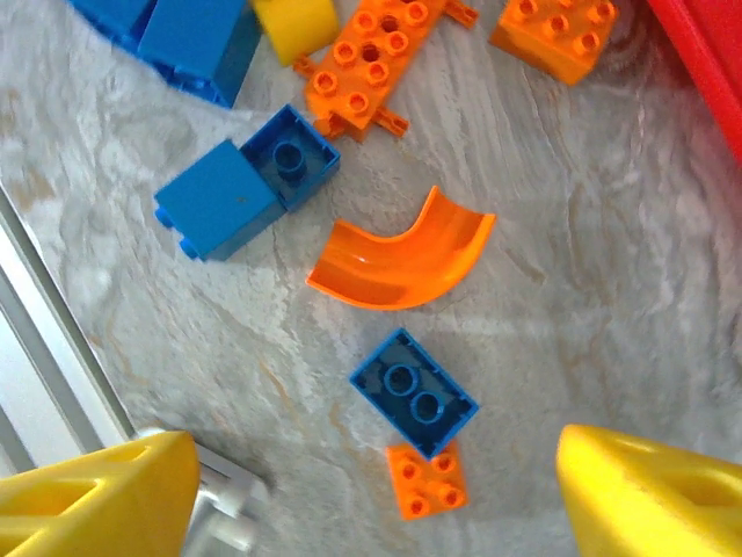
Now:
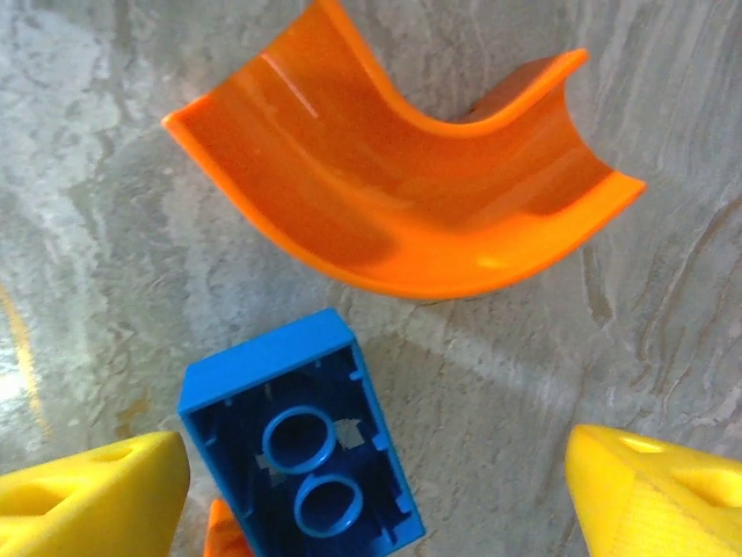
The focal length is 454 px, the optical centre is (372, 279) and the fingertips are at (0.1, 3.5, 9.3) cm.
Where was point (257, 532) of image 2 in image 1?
[401, 426]
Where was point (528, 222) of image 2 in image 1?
[457, 253]
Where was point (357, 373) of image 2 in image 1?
[410, 342]
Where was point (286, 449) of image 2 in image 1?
[397, 385]
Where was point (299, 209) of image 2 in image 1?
[364, 291]
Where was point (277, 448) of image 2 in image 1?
[393, 386]
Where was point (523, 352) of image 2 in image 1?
[505, 313]
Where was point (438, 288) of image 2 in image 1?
[430, 296]
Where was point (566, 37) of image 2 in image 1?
[439, 175]
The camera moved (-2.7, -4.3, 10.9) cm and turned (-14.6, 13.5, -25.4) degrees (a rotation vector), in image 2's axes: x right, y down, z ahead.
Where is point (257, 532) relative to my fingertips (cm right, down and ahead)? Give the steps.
Match in image 1: (401, 426)
Lens distortion: small
Corrected for the turn = (401, 426) rotated by (14.6, -13.5, 25.4) degrees = (257, 286)
Disparity in y = 286 - 532 = -246 px
Pixels from centre = 286 - 279 = 7 px
Depth = (focal length * move down - pixels from centre * move ahead) / disparity = (454 * (-4.3) - 7 * 10.9) / (-246) = (-1952.2 - 76.3) / (-246) = -2028.5 / (-246) = 8.2 cm
Right of the camera = (x - centre x) * depth / focal length = (257 - 372) * 8.2 / 454 = -2.1 cm
Down from the camera = (y - centre y) * depth / focal length = (532 - 279) * 8.2 / 454 = 4.6 cm
From the fingertips = (right, down, depth) - fingertips = (-2.1, 4.6, 8.2) - (0.1, 3.5, 9.3) = (-2.2, 1.1, -1.1) cm
Would closing now pinch that exact spot? maybe
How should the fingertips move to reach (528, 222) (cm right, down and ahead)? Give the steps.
Match in image 1: (457, 253)
Lens distortion: small
Corrected for the turn = (457, 253) rotated by (14.6, -13.5, 25.4) degrees = (382, 155)
Disparity in x = 382 - 528 = -146 px
Pixels from centre = 382 - 372 = 10 px
Depth = (focal length * move right - pixels from centre * move ahead) / disparity = (454 * (-2.7) - 10 * 10.9) / (-146) = (-1225.8 - 109) / (-146) = -1334.8 / (-146) = 9.1 cm
Right of the camera = (x - centre x) * depth / focal length = (528 - 372) * 9.1 / 454 = 3.1 cm
Down from the camera = (y - centre y) * depth / focal length = (222 - 279) * 9.1 / 454 = -1.1 cm
From the fingertips = (right, down, depth) - fingertips = (3.1, -1.1, 9.1) - (0.1, 3.5, 9.3) = (3.0, -4.6, -0.2) cm
Would closing now pinch that exact spot? no
